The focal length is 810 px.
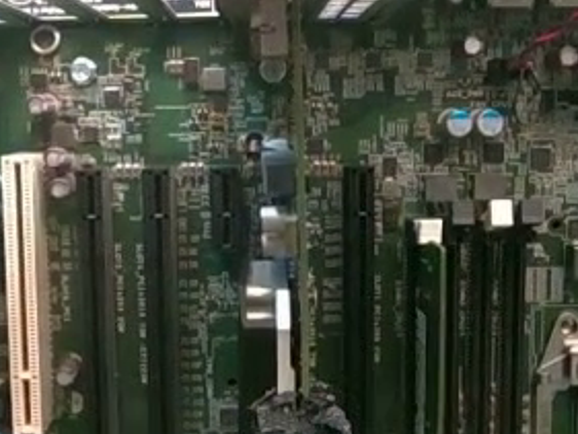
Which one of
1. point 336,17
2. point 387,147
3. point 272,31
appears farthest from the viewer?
point 387,147

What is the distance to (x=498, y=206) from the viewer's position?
0.237m

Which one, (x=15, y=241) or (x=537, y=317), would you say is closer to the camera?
(x=15, y=241)

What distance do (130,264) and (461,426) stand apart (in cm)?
11.7

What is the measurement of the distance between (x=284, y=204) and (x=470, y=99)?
8.7 cm

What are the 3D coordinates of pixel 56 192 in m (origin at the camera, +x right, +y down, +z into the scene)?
(-0.070, -0.008, 0.241)

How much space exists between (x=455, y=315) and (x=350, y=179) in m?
0.054

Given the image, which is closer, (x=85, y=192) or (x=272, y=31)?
(x=272, y=31)

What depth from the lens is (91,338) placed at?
0.252m

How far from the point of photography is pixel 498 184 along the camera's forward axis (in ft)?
0.825

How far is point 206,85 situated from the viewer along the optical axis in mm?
247

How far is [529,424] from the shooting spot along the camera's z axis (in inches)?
10.41

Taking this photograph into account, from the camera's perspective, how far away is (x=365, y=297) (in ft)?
0.838

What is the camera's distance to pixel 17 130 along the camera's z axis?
0.811ft

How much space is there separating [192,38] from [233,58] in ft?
0.046

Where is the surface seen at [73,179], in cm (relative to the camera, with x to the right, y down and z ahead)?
(-6.6, -1.1, 24.4)

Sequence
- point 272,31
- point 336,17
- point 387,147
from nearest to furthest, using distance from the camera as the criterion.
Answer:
point 272,31 < point 336,17 < point 387,147

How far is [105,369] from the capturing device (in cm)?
25.1

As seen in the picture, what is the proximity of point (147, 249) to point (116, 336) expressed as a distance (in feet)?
0.097

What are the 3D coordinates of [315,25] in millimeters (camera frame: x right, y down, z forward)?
(8, -59, 246)

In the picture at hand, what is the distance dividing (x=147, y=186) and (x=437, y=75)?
0.313ft

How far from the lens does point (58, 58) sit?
24.5 centimetres

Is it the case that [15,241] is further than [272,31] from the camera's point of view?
Yes
